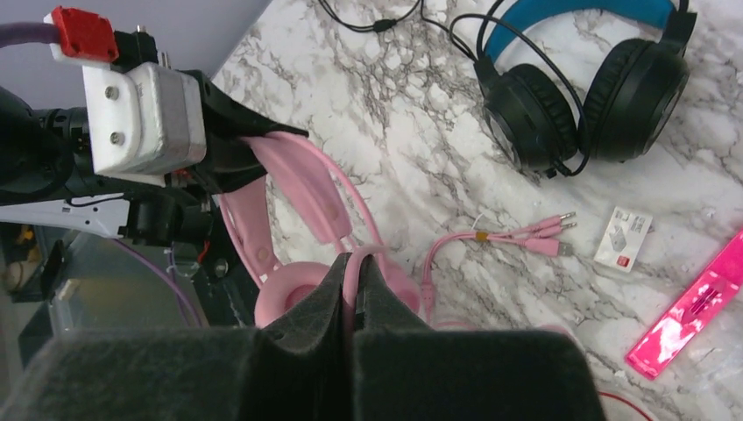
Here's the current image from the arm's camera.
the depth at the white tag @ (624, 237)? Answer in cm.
34.0 cm

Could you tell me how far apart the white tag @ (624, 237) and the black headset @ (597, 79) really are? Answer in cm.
14.3 cm

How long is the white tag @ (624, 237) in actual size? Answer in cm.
5.5 cm

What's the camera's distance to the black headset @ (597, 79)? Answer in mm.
298 mm

